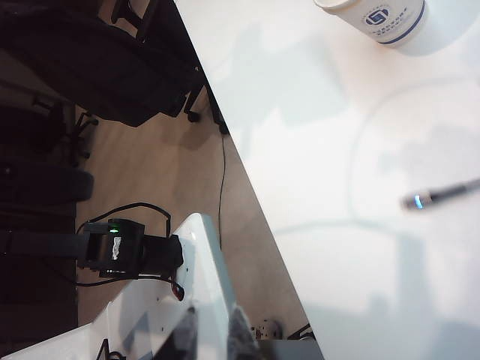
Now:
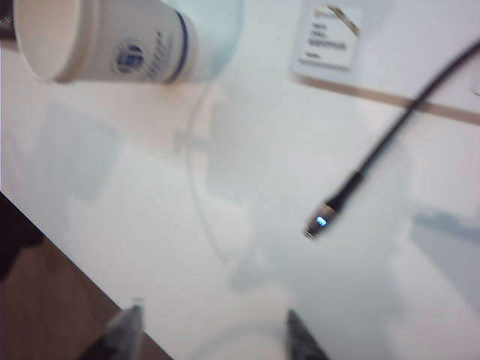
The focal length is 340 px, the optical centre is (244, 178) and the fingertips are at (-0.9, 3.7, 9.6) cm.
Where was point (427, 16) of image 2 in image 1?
out of view
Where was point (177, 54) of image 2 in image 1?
[406, 27]
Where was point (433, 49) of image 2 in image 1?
out of view
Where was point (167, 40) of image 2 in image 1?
[407, 15]
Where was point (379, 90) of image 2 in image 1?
out of view
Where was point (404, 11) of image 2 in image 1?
out of view
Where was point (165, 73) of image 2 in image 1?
[389, 36]
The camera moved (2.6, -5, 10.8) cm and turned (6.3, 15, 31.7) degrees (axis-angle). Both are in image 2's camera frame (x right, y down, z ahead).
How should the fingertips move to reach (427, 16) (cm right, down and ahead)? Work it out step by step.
Same point in image 1: out of view, so can't triangulate
Estimated depth ≈ 15.9 cm
Right of the camera = (x − centre x) × depth ÷ focal length = (427 − 244) × 15.9 ÷ 340 = 8.6 cm
Down from the camera = (y − centre y) × depth ÷ focal length = (16 − 178) × 15.9 ÷ 340 = -7.6 cm
From the fingertips = (right, down, depth) − fingertips = (8.6, -7.6, 15.9) − (-0.9, 3.7, 9.6) = (9.5, -11.3, 6.3) cm
Between the fingers? no
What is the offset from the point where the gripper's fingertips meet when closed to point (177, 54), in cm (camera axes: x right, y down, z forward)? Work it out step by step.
Same point in image 1: (406, 27)
Lens distortion: small
Corrected for the turn = (406, 27) rotated by (-6.3, -15, -31.7) degrees = (225, 42)
Parallax in x = 225 − 177 = 48 px
Pixels from centre = 225 − 244 = -19 px
Depth = (focal length × move right − pixels from centre × move ahead) ÷ parallax = (340 × 2.6 − (-19) × 10.8) ÷ 48 = (884 − (-205.2)) ÷ 48 = 1089.2 ÷ 48 = 22.7 cm
Right of the camera = (x − centre x) × depth ÷ focal length = (177 − 244) × 22.7 ÷ 340 = -4.5 cm
Down from the camera = (y − centre y) × depth ÷ focal length = (54 − 178) × 22.7 ÷ 340 = -8.3 cm
From the fingertips = (right, down, depth) − fingertips = (-4.5, -8.3, 22.7) − (-0.9, 3.7, 9.6) = (-3.6, -12.0, 13.1) cm
Between the fingers? no
